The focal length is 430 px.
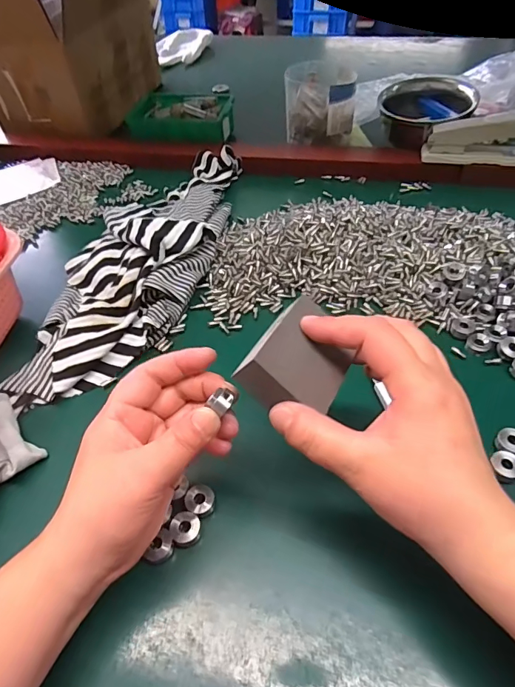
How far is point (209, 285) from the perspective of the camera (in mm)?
449

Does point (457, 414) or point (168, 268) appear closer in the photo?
point (457, 414)

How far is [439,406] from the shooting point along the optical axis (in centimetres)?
20.4

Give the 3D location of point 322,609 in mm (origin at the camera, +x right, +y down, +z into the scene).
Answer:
(39, 158, 257)

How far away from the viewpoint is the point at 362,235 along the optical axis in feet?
1.511

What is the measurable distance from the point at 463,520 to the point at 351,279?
277mm

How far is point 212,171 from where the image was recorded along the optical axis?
570 millimetres

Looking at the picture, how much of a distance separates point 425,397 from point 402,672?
155 mm

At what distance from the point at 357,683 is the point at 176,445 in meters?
0.161

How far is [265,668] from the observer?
9.36 inches

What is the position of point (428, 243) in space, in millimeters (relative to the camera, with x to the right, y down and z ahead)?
(179, -104, 452)

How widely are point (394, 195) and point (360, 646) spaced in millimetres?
486

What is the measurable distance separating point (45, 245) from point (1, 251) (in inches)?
6.44

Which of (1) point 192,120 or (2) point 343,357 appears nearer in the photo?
(2) point 343,357

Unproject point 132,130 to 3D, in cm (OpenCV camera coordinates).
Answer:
(-18.7, -31.8, 64.6)

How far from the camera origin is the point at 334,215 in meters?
0.487

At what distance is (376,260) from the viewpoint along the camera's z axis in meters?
0.438

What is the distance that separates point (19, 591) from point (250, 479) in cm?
15.9

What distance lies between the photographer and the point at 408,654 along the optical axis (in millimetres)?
239

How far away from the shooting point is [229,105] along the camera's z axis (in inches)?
24.95

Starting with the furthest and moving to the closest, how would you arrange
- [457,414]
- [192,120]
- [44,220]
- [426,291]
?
[192,120]
[44,220]
[426,291]
[457,414]

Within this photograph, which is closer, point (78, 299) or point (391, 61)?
point (78, 299)

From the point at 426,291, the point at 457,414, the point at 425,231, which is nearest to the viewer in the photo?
the point at 457,414
